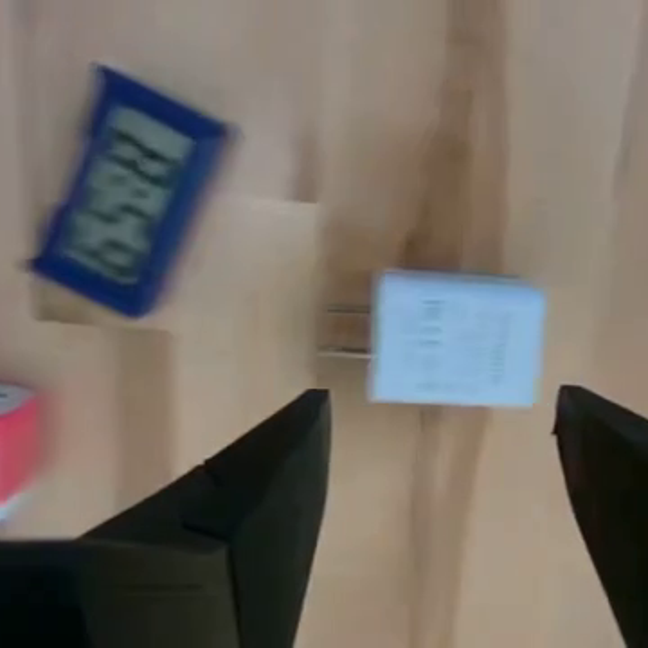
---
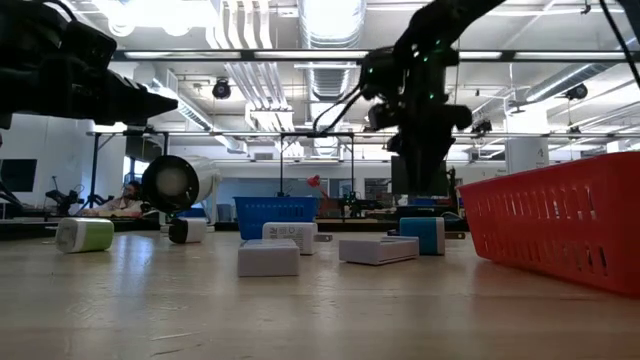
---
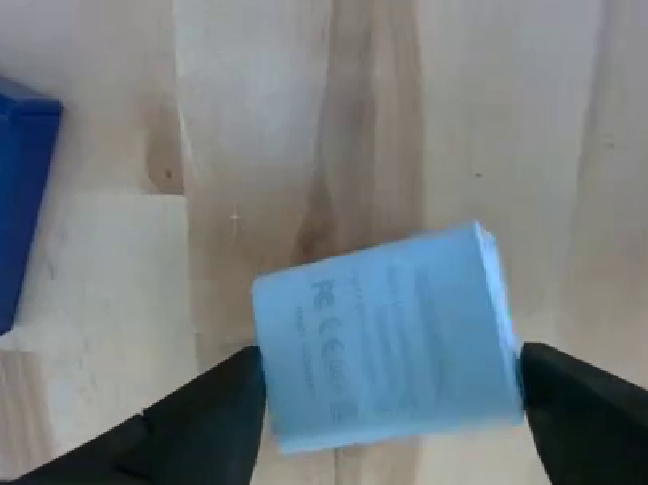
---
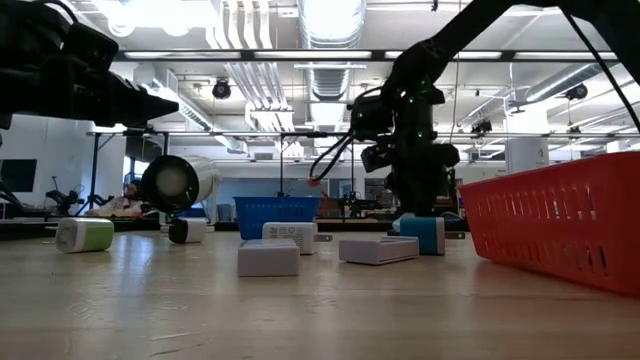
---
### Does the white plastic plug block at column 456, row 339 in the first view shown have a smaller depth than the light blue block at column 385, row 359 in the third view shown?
No.

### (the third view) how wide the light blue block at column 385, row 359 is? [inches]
About 1.9 in.

